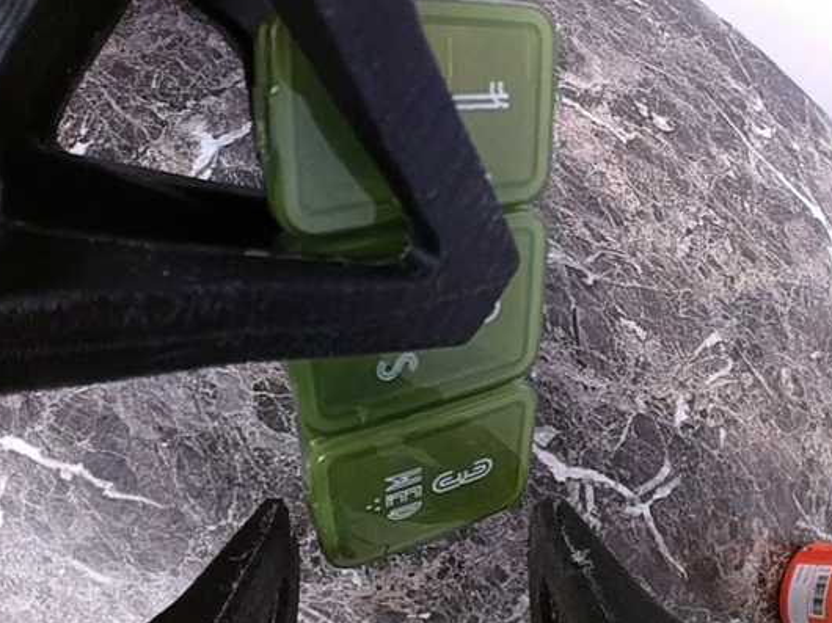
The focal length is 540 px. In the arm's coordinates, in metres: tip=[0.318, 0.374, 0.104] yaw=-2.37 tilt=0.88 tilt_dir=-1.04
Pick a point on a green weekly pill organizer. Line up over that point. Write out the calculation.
Green weekly pill organizer: at (415, 438)
Going straight down, the gripper lands at: (414, 525)
Gap right in the picture ~ -0.007 m
Gap up in the picture ~ 0.016 m
Picture right, in the arm's axes = (cos(yaw), sin(yaw)) = (cos(-2.37), sin(-2.37)) = (-0.717, -0.697)
Picture up, in the arm's axes = (-sin(yaw), cos(yaw)) = (0.697, -0.717)
Move = gap right * picture right + gap up * picture up = -0.007 * (-0.717, -0.697) + 0.016 * (0.697, -0.717) = (0.016, -0.007) m
Goal = tip + move = (0.318, 0.374) + (0.016, -0.007) = (0.334, 0.367) m
Length of the move = sqrt(0.016**2 + (-0.007)**2) = 0.017 m
Lined up to begin with (within 0.02 m)? 0.017 < 0.02, so yes
